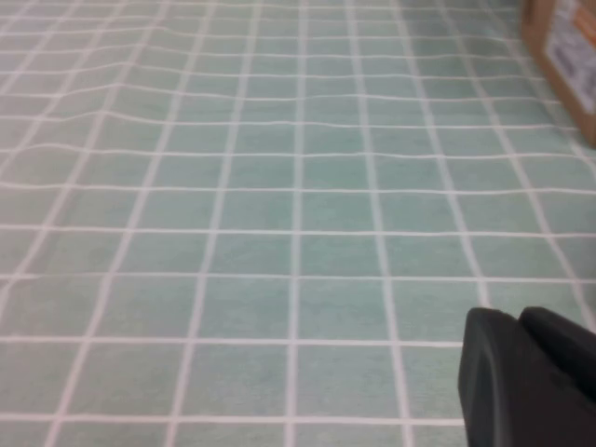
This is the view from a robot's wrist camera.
(1) Tell me whether the spot at (155,384) is closer to the camera than the spot at (36,48). True or false?
Solution: true
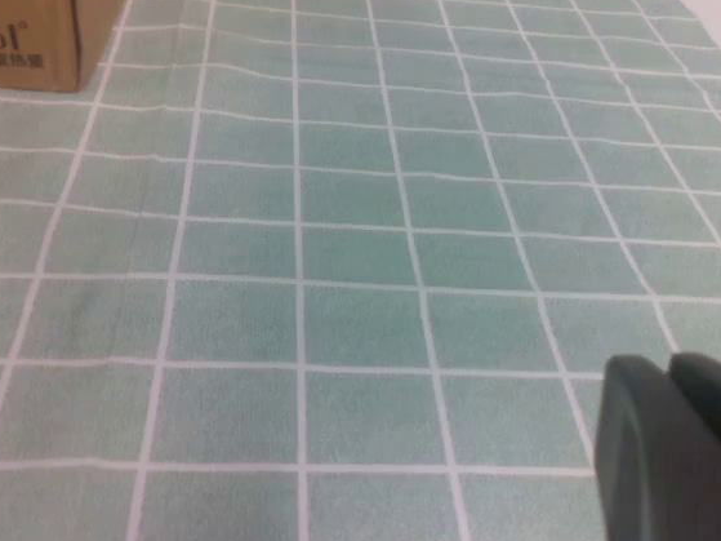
(2) Tell me whether the spot at (357,217) is closer to the camera than the spot at (119,386). True or false?
Solution: false
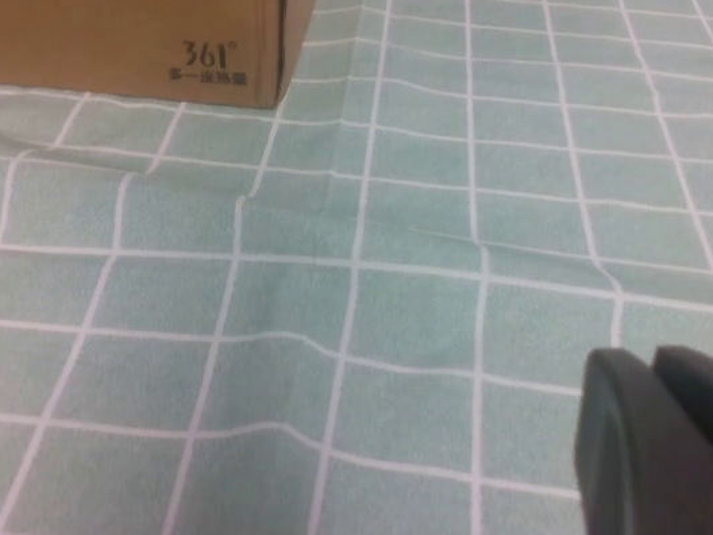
(3) Tell me whether the spot at (0,365) is closer to the camera than the spot at (365,147). True or false?
Solution: true
